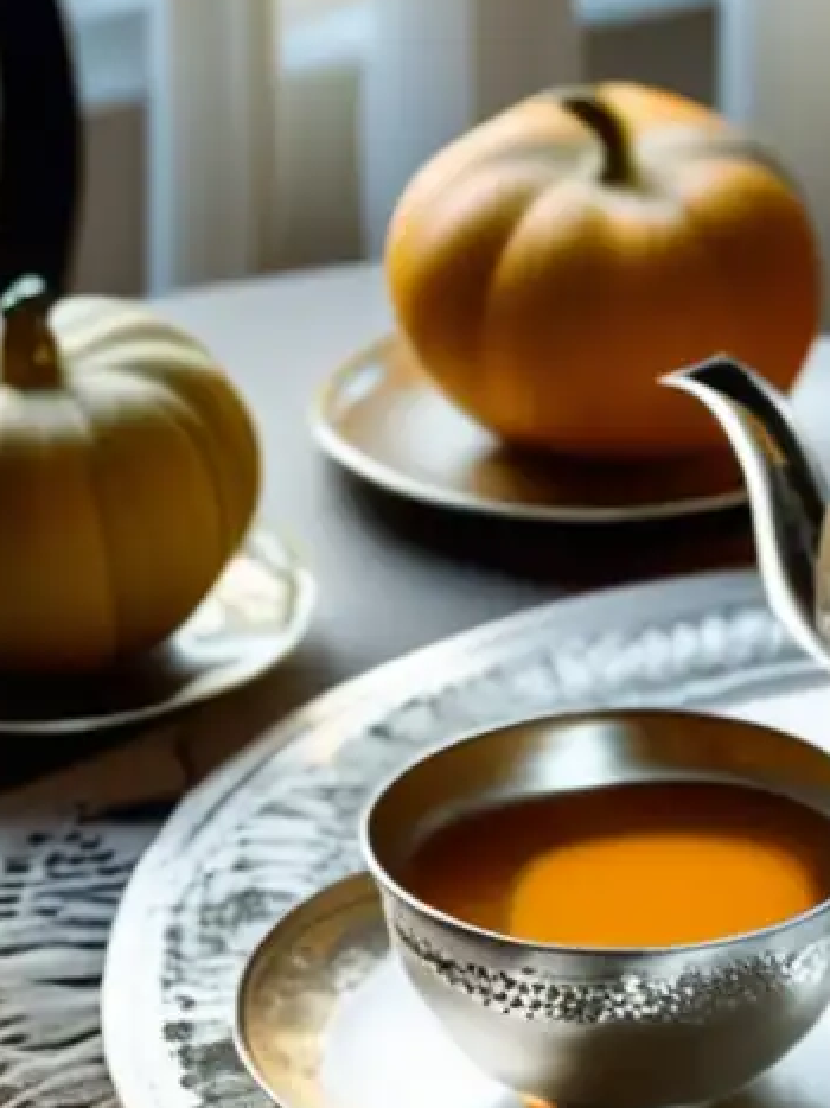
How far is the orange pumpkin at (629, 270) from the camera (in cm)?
103.0
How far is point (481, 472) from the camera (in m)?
1.058
